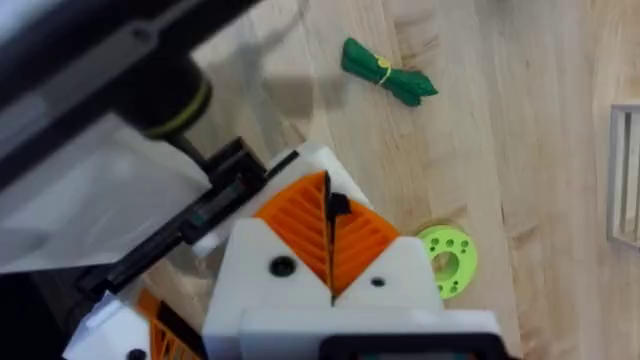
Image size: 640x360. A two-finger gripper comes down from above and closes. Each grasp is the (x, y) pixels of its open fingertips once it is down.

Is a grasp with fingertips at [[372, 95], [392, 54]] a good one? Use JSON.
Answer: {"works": true}

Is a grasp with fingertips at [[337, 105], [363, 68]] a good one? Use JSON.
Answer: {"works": false, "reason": "finger_hits_object"}

